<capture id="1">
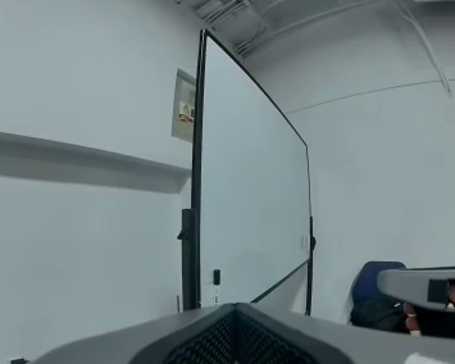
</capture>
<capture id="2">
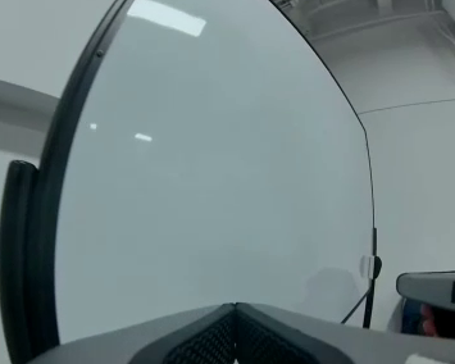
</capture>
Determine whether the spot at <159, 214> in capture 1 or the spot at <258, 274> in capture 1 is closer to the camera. the spot at <258, 274> in capture 1
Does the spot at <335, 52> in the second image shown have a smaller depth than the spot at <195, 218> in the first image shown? no
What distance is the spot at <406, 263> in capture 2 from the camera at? approximately 98.5 cm
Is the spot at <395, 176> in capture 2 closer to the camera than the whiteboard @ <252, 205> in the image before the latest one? no
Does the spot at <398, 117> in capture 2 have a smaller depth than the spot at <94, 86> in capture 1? no
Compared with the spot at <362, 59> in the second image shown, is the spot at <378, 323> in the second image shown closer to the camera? yes
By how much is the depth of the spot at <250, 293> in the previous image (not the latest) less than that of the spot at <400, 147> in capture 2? 62.3 cm
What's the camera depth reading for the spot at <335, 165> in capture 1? approximately 145.8 cm
